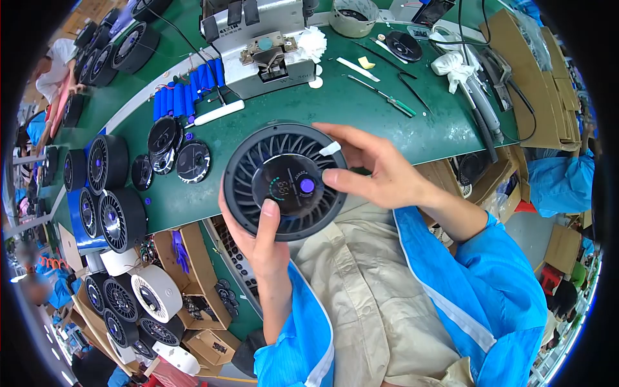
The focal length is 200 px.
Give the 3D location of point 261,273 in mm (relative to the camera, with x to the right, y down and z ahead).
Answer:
(-56, 91, 240)

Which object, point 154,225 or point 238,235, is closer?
point 238,235

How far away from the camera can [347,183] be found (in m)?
0.206

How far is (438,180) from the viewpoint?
59.2cm

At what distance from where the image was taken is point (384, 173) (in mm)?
210

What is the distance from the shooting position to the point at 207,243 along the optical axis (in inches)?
16.86

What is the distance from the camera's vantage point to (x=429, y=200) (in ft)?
0.715

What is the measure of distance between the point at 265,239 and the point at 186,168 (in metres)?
0.216

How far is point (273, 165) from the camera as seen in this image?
20.4cm

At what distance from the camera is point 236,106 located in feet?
0.932

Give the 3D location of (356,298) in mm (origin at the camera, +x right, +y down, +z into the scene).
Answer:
(76, 140, 260)

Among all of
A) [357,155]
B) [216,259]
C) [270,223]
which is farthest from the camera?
[216,259]

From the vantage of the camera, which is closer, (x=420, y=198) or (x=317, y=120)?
(x=420, y=198)

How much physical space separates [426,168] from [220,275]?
2.487ft

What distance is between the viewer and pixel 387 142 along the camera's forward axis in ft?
0.652

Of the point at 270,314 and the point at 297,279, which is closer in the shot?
the point at 270,314

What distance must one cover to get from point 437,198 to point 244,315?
523 millimetres

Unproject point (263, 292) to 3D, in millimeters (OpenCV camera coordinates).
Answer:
(-62, 134, 272)

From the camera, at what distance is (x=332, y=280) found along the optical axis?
32.2 centimetres

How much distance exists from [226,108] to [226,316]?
0.492m

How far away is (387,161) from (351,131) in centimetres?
5.3

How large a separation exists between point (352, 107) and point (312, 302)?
0.320 metres

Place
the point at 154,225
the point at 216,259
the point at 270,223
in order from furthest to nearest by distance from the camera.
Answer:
1. the point at 216,259
2. the point at 154,225
3. the point at 270,223
